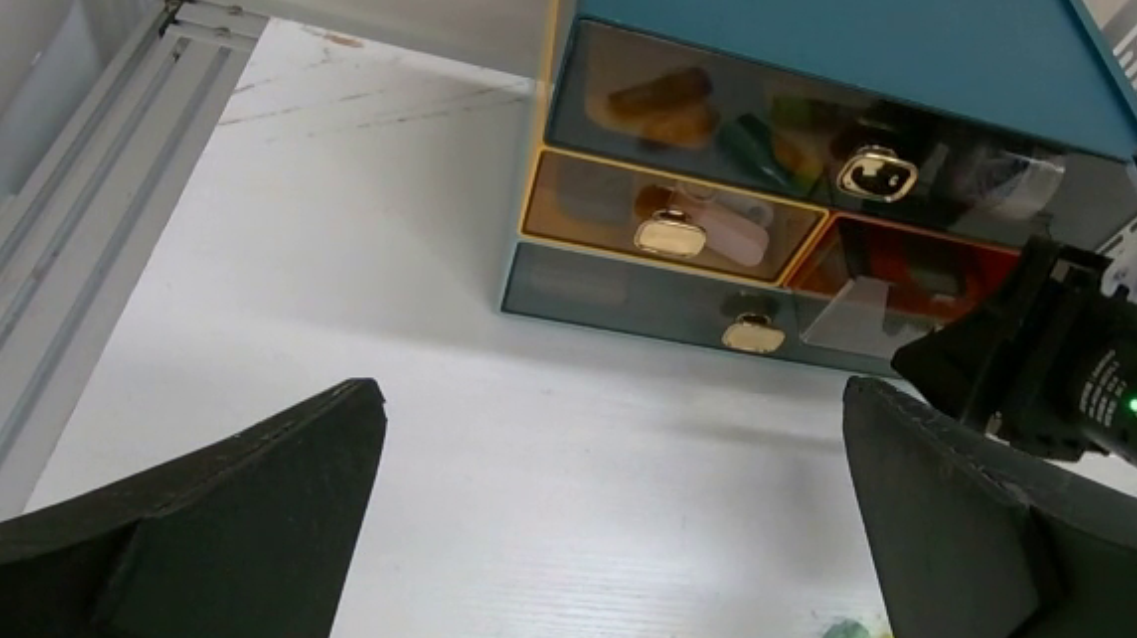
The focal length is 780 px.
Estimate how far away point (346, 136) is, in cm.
55.7
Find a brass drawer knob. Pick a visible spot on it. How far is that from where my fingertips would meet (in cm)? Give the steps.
Where the fingertips would meet: at (607, 394), depth ≈ 14.9 cm
Brass drawer knob: at (754, 336), depth ≈ 50.1 cm
Forward = object depth − fingertip depth = 50.1 − 14.9 = 35.2 cm
Right of the fingertips ≈ 8.1 cm
Down from the fingertips ≈ 0.1 cm
Straight-line distance = √(forward² + right² + down²) = √(35.2² + 8.1² + 0.1²) = 36.1 cm
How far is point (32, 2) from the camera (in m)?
0.57
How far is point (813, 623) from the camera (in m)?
0.45
